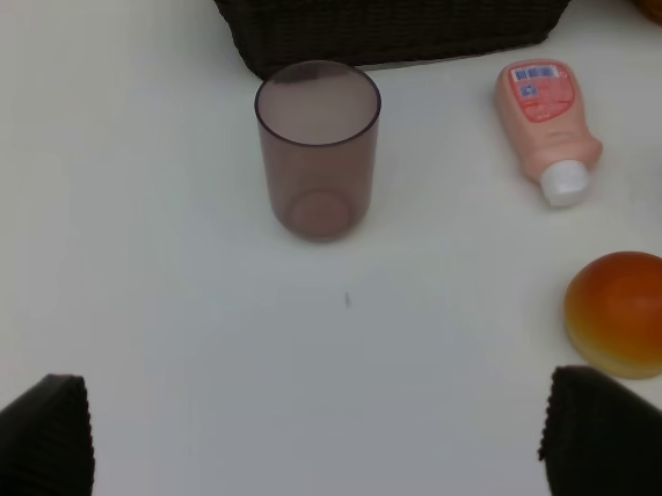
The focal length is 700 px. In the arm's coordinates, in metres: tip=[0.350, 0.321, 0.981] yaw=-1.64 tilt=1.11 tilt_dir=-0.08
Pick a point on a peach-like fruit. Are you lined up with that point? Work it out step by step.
Peach-like fruit: at (617, 312)
Going straight down, the gripper lands: below the image
Error right in the image ≈ 0.161 m
Error up in the image ≈ 0.134 m
Image right, in the arm's axes = (cos(yaw), sin(yaw)) = (cos(-1.64), sin(-1.64)) = (-0.069, -0.998)
Image up, in the arm's axes = (-sin(yaw), cos(yaw)) = (0.998, -0.069)
Move = error right × image right + error up × image up = 0.161 × (-0.069, -0.998) + 0.134 × (0.998, -0.069) = (0.123, -0.170) m
Target = tip + move = (0.350, 0.321) + (0.123, -0.170) = (0.473, 0.151) m
Distance to move = √(0.123² + (-0.170)²) = 0.210 m
Lined up (within 0.02 m)? 0.210 ≥ 0.02, so no
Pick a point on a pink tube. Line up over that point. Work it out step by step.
Pink tube: at (546, 125)
Going straight down, the gripper lands: below the image
Error right in the image ≈ 0.160 m
Error up in the image ≈ 0.276 m
Image right, in the arm's axes = (cos(yaw), sin(yaw)) = (cos(-1.64), sin(-1.64)) = (-0.069, -0.998)
Image up, in the arm's axes = (-sin(yaw), cos(yaw)) = (0.998, -0.069)
Move = error right × image right + error up × image up = 0.160 × (-0.069, -0.998) + 0.276 × (0.998, -0.069) = (0.264, -0.179) m
Target = tip + move = (0.350, 0.321) + (0.264, -0.179) = (0.614, 0.142) m
Distance to move = √(0.264² + (-0.179)²) = 0.319 m
Already lined up (within 0.02 m)? 0.319 ≥ 0.02, so no
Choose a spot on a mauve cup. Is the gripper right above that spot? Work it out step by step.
Mauve cup: at (318, 150)
Going straight down, the gripper lands: below the image
Error right in the image ≈ 0.013 m
Error up in the image ≈ 0.202 m
Image right, in the arm's axes = (cos(yaw), sin(yaw)) = (cos(-1.64), sin(-1.64)) = (-0.069, -0.998)
Image up, in the arm's axes = (-sin(yaw), cos(yaw)) = (0.998, -0.069)
Move = error right × image right + error up × image up = 0.013 × (-0.069, -0.998) + 0.202 × (0.998, -0.069) = (0.201, -0.027) m
Target = tip + move = (0.350, 0.321) + (0.201, -0.027) = (0.551, 0.294) m
Distance to move = √(0.201² + (-0.027)²) = 0.203 m
Lined up (within 0.02 m)? 0.203 ≥ 0.02, so no
